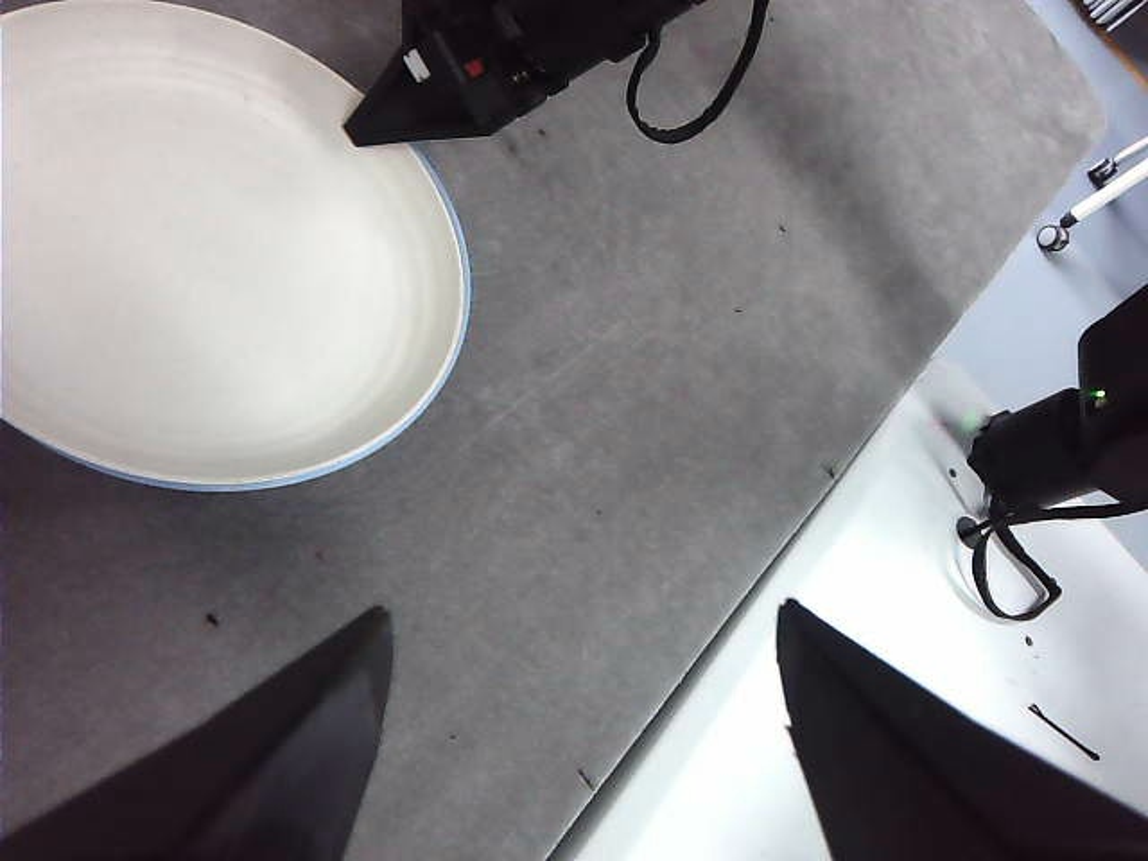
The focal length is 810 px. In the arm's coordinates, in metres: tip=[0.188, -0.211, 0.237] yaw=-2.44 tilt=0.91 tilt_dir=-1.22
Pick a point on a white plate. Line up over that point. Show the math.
White plate: pixel (198, 252)
Where the gripper would land: (357, 764)
Gap right in the picture ≈ -0.088 m
Gap up in the picture ≈ 0.176 m
Picture right, in the arm's axes = (cos(yaw), sin(yaw)) = (cos(-2.44), sin(-2.44)) = (-0.764, -0.645)
Picture up, in the arm's axes = (-sin(yaw), cos(yaw)) = (0.645, -0.764)
Move = gap right × picture right + gap up × picture up = -0.088 × (-0.764, -0.645) + 0.176 × (0.645, -0.764) = (0.181, -0.078) m
Target = tip + move = (0.188, -0.211) + (0.181, -0.078) = (0.369, -0.289) m
Distance to move = √(0.181² + (-0.078)²) = 0.197 m
Already lined up (within 0.02 m)? 0.197 ≥ 0.02, so no
